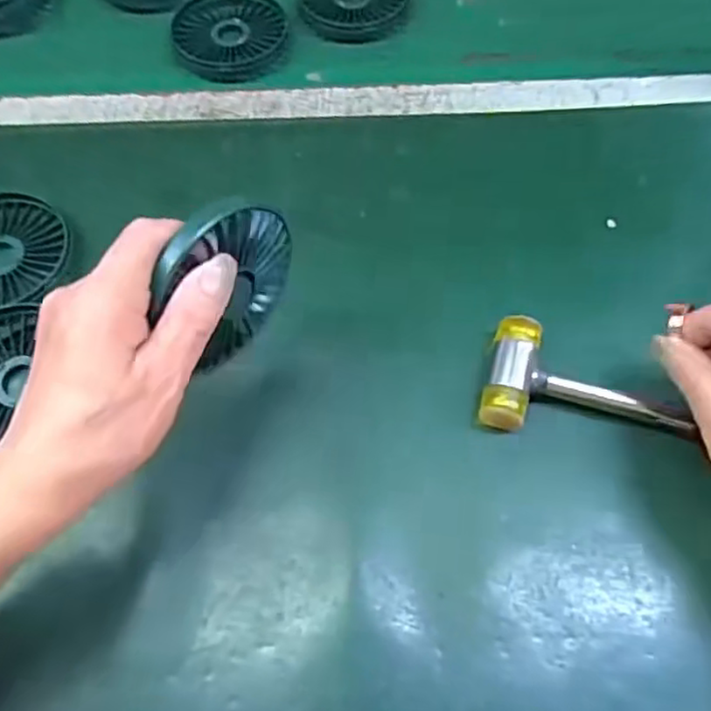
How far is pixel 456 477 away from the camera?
1.156 feet

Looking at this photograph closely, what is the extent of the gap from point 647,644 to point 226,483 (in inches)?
8.70

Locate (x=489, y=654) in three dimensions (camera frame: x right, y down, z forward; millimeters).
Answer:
(63, 141, 314)

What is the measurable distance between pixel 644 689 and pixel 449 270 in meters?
0.24

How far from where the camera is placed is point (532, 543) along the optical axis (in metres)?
0.34

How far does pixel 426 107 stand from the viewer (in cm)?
47.1

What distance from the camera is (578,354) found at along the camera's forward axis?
0.40 meters

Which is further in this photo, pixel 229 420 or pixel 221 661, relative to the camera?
pixel 229 420

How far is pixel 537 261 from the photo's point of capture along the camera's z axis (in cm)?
41.4

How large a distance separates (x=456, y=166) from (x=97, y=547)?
312mm

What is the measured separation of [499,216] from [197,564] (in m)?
0.27

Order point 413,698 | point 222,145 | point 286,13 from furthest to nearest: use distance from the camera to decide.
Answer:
point 286,13 → point 222,145 → point 413,698

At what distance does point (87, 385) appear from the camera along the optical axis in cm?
24.6

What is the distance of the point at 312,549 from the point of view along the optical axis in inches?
13.30

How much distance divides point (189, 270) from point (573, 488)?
22.3 cm

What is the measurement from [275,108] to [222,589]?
32.2 centimetres

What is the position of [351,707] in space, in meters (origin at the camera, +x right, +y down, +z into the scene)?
(-0.002, 0.161, 0.303)

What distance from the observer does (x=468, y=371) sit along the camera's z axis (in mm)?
380

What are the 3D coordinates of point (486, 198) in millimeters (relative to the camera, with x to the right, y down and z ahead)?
(83, -99, 431)

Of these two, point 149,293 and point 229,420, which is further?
point 229,420

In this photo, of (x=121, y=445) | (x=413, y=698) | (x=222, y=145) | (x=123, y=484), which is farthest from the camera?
(x=222, y=145)

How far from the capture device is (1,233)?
16.35 inches

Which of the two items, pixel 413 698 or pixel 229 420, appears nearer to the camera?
pixel 413 698
